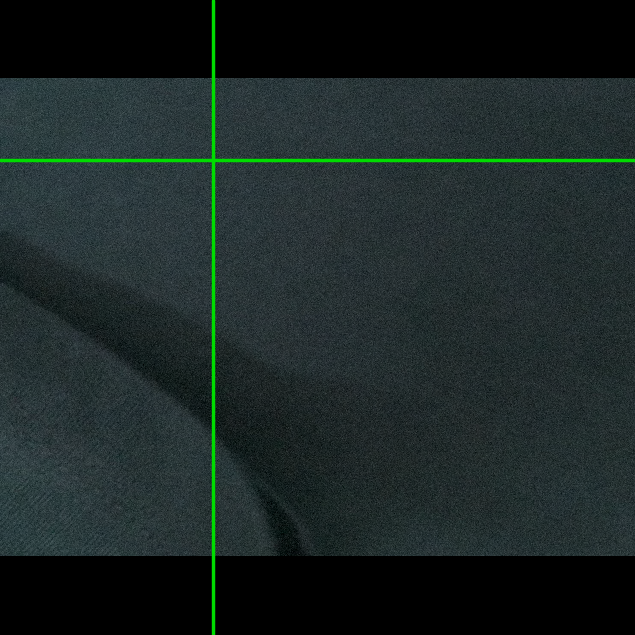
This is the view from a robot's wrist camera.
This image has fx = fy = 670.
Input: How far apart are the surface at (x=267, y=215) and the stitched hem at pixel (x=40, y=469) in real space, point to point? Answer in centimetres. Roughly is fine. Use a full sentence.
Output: The Euclidean distance from the surface at (x=267, y=215) to the stitched hem at pixel (x=40, y=469) measures 6 cm.
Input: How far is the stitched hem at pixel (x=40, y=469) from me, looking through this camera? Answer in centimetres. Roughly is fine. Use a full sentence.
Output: The distance between the camera and the stitched hem at pixel (x=40, y=469) comes out to 11 cm.
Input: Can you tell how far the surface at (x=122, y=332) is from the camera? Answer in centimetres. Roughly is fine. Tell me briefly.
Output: The depth of the surface at (x=122, y=332) is 13 cm.
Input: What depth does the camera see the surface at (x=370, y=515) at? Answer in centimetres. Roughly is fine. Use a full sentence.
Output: The range from the camera to the surface at (x=370, y=515) is 12 cm.
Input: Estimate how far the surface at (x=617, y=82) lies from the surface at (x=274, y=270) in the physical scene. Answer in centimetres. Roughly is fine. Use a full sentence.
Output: Going straight from the surface at (x=274, y=270) to the surface at (x=617, y=82) covers 7 cm.
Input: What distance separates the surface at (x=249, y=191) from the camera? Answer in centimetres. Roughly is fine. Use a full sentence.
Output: The distance between the lens and the surface at (x=249, y=191) is 13 cm.
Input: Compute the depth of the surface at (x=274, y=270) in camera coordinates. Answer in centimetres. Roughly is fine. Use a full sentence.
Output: The distance between the lens and the surface at (x=274, y=270) is 13 cm.
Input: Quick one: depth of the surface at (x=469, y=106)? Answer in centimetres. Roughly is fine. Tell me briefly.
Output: The camera depth at the surface at (x=469, y=106) is 12 cm.
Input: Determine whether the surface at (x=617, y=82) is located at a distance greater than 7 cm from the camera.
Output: Yes
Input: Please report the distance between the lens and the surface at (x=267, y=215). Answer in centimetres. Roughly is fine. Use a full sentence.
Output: The distance from the camera to the surface at (x=267, y=215) is 13 cm.
